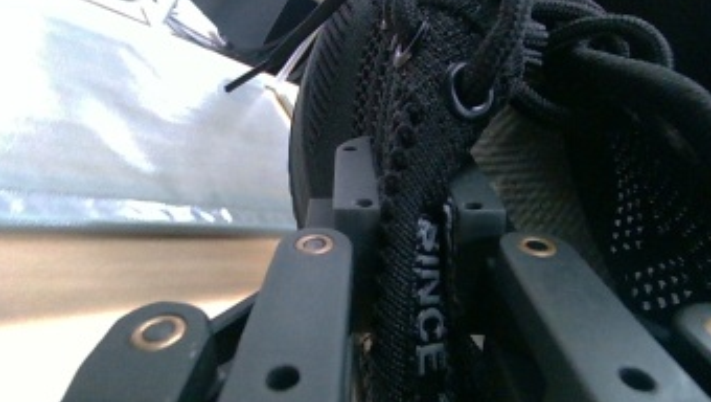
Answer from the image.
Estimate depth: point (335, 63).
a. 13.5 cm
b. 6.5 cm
a
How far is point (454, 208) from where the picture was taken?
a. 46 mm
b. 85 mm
b
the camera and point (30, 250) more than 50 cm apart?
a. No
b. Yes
a
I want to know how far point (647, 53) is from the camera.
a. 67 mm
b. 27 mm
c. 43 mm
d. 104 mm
d
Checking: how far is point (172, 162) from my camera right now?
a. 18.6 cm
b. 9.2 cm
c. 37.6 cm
c
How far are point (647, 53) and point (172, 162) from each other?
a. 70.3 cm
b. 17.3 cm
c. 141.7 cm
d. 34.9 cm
d
